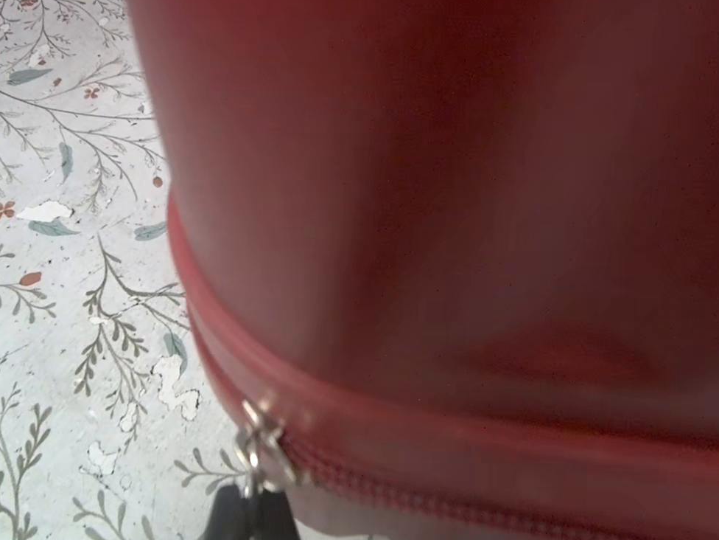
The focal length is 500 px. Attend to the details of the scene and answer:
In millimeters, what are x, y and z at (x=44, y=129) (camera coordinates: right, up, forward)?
(-207, 86, 287)

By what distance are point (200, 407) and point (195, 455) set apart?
0.018 metres

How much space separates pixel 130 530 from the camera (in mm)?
179

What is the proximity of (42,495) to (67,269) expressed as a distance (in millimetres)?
103

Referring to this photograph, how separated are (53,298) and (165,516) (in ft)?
0.380

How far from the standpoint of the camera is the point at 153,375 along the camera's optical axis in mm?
210

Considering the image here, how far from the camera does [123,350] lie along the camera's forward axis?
0.215 metres

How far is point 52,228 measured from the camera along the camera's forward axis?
24.6 centimetres

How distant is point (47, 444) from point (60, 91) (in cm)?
23.5

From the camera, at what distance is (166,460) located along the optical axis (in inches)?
7.60

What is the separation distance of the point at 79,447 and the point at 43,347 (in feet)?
0.169

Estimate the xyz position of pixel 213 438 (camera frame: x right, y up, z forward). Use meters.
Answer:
(-0.061, -0.064, 0.199)

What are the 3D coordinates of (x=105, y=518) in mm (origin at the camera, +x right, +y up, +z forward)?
(-97, -89, 179)

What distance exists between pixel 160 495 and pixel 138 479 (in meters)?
0.011

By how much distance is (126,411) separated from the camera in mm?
201

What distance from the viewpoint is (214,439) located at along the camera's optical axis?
0.199m

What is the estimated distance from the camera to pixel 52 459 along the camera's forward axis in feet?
0.613

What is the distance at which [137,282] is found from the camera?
0.766 ft
